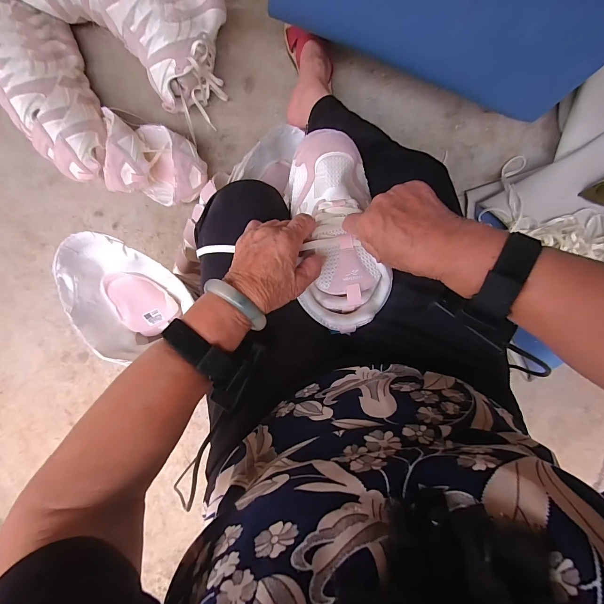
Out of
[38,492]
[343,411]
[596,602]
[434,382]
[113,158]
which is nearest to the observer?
[596,602]

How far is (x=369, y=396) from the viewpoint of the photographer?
0.28 m

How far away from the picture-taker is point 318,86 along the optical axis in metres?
0.60

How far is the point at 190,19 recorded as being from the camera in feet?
1.96

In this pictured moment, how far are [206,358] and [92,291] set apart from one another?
0.30 m

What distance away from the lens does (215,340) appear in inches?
10.24

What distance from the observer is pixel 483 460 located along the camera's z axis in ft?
0.65

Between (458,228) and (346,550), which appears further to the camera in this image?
(458,228)

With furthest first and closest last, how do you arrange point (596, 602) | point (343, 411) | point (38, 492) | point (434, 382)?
point (434, 382) → point (343, 411) → point (38, 492) → point (596, 602)

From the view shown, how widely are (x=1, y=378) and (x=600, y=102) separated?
1523 millimetres

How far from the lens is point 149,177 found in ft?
2.34

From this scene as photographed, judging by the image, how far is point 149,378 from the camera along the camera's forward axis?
23.8cm

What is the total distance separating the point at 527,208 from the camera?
2.268 feet

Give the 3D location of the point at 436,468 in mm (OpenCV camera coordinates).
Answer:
(85, 106, 200)

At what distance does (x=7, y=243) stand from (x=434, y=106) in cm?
107.6

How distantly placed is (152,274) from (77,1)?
62.4 centimetres

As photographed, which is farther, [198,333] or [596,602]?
[198,333]

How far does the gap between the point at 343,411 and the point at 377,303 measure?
6.00 inches

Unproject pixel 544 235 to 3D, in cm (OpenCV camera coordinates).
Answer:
(51.7, -14.1, 67.5)

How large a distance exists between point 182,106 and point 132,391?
0.67 m

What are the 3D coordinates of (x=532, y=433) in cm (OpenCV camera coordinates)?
(57.6, 32.8, 79.0)

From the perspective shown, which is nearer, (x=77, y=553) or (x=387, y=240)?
(x=77, y=553)

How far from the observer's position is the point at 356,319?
367 millimetres
